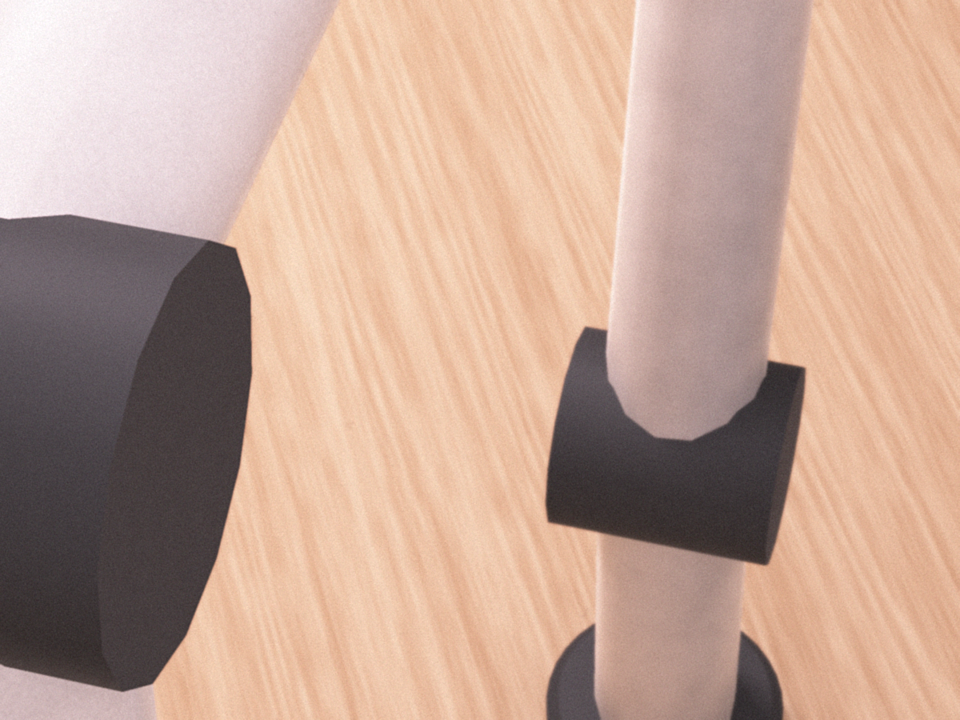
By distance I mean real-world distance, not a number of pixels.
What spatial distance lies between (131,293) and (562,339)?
2.376 ft

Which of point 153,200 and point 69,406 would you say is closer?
point 69,406

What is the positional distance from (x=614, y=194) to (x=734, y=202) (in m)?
0.364

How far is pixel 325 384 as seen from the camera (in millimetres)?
1053

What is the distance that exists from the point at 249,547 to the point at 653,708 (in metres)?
0.185

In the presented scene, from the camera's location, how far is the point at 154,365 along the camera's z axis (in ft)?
1.128

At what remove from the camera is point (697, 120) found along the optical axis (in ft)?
2.401

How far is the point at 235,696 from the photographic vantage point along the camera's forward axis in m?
0.968

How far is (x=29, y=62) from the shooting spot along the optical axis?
36.8cm

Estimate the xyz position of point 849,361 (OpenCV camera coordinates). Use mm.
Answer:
(136, 0, 1054)

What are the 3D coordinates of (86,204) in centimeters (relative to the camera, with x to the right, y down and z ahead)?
(-5.0, -2.0, 36.1)

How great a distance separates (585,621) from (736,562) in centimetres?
15.0

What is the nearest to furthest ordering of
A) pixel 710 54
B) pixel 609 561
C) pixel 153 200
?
pixel 153 200, pixel 710 54, pixel 609 561

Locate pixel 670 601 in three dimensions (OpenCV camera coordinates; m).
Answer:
(0.056, 0.071, 0.843)

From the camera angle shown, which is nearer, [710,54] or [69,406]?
[69,406]

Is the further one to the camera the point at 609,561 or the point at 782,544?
the point at 782,544

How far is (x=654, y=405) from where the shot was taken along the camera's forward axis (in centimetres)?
78.7

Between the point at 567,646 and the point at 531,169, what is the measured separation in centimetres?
24.6

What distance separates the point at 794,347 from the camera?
105.9 cm

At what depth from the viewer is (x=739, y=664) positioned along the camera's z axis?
0.930m

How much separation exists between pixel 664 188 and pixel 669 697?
0.660 feet

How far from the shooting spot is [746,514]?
791mm

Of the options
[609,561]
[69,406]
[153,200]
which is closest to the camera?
[69,406]
